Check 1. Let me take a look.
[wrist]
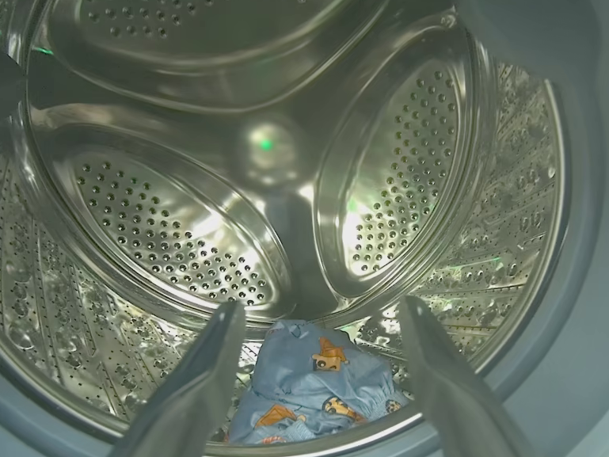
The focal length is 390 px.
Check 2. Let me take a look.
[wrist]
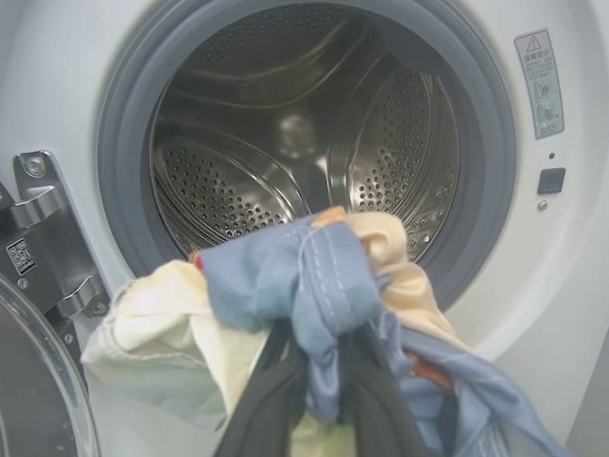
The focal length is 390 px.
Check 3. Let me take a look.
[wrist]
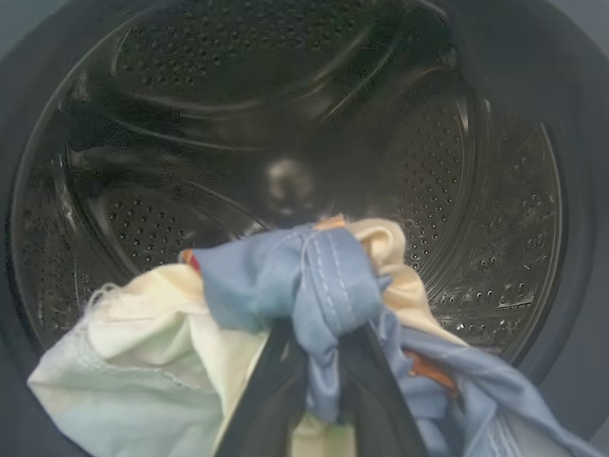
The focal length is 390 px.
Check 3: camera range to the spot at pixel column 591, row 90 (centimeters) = 11.0
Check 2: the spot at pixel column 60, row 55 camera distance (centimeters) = 24.8
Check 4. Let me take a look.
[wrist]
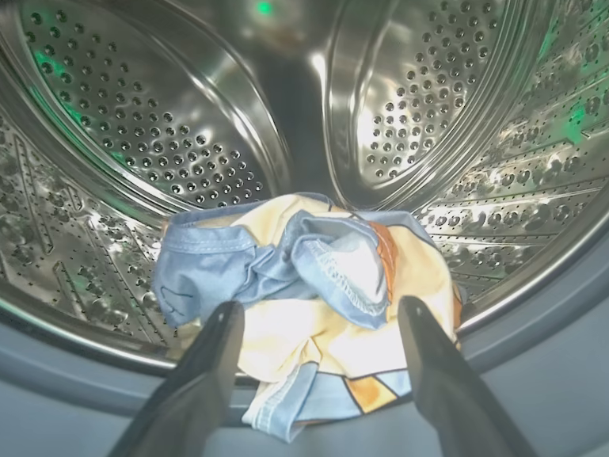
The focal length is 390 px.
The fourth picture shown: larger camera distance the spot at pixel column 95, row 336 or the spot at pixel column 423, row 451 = spot at pixel column 95, row 336
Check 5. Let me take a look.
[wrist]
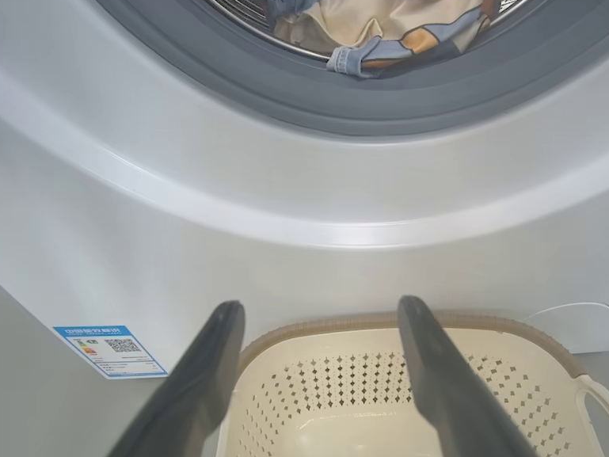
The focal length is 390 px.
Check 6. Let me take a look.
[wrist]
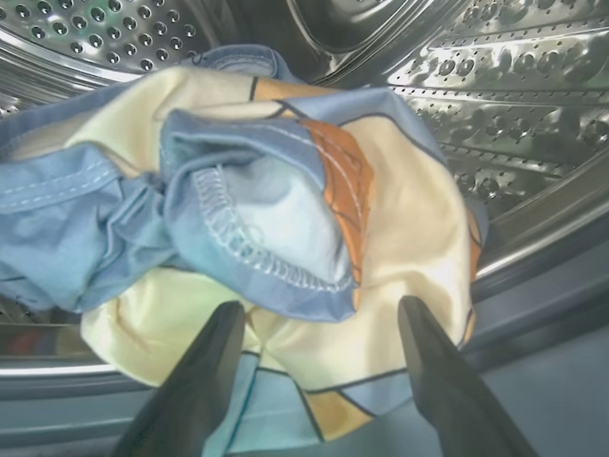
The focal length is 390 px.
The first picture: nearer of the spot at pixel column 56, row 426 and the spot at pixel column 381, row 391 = spot at pixel column 56, row 426
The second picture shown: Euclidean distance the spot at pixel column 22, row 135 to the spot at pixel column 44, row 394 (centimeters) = 17.9
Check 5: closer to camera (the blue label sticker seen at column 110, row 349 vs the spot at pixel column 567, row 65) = spot at pixel column 567, row 65
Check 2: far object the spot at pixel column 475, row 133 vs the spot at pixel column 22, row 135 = spot at pixel column 475, row 133
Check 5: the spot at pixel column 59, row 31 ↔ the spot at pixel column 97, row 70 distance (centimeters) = 2.2
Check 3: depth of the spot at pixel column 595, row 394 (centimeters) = 16.9
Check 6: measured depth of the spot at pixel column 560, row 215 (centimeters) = 11.0
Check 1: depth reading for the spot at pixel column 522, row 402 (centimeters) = 18.1
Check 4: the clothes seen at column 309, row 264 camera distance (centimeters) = 16.2
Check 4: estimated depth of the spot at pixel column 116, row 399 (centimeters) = 16.6
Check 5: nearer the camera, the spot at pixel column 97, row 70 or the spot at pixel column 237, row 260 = spot at pixel column 97, row 70
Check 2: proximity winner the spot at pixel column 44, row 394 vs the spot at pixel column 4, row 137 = spot at pixel column 44, row 394
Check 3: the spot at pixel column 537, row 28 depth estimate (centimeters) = 10.0
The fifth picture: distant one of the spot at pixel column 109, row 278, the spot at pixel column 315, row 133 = spot at pixel column 109, row 278
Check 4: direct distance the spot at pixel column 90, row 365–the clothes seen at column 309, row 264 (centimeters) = 10.5
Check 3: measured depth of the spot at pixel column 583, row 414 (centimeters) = 17.6
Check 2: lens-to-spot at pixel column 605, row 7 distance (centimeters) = 24.6
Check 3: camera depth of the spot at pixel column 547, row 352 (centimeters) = 20.2
